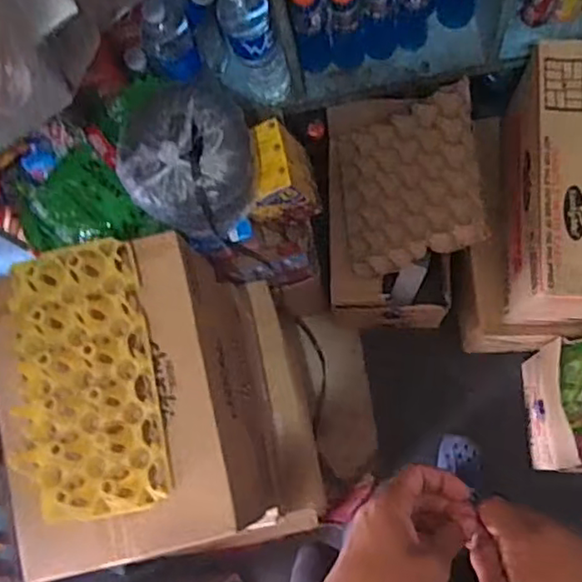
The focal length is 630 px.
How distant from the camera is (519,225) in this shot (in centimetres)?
99.3

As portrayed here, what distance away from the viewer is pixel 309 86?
1.162m

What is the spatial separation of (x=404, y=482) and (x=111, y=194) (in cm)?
71.0

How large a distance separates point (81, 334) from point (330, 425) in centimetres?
77.8

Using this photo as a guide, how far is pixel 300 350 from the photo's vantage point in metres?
1.373

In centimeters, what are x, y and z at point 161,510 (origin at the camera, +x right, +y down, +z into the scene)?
(-13.2, 22.8, 64.7)

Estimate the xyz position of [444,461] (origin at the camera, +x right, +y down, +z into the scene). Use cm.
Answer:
(32.6, 36.2, 128.2)

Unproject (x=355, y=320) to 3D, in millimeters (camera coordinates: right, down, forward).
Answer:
(147, 69, 1382)

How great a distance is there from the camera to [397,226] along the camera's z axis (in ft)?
3.868

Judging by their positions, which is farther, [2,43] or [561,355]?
[561,355]

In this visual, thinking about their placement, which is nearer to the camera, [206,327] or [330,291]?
[206,327]

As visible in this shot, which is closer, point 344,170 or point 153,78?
point 153,78

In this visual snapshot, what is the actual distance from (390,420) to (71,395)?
0.839 meters

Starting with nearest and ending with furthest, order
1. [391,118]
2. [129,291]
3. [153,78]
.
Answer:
[129,291]
[153,78]
[391,118]

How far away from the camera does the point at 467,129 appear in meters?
1.092

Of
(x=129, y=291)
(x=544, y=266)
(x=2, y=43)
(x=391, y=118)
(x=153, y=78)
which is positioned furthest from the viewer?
(x=391, y=118)

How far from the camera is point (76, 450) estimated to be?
0.663 meters

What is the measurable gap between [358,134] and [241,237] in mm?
377

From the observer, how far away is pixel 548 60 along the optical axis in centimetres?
94.6

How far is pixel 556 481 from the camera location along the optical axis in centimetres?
123.6

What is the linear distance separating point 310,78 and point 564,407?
72.6 centimetres

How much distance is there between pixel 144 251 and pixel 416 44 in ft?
2.237

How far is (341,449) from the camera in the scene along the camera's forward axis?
4.475 feet
